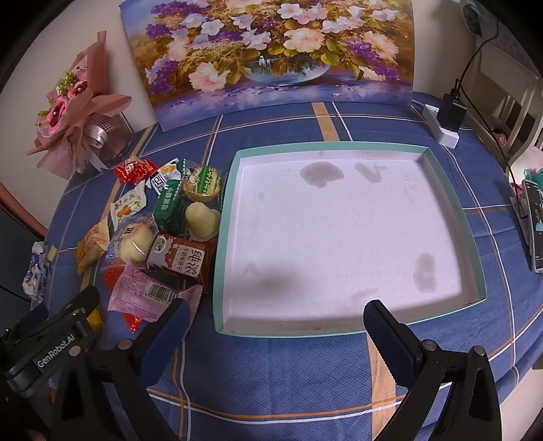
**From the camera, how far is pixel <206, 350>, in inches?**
Looks like 7.3 inches.

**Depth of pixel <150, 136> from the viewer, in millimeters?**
Estimated at 418 millimeters.

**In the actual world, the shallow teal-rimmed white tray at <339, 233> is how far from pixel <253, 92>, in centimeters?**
Somewhere around 34.1 centimeters.

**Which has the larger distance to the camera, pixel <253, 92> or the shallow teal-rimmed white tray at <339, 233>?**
Pixel <253, 92>.

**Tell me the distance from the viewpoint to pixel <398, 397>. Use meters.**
The camera is 0.134 meters from pixel <398, 397>.

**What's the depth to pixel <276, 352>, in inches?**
It's about 7.0 inches away.

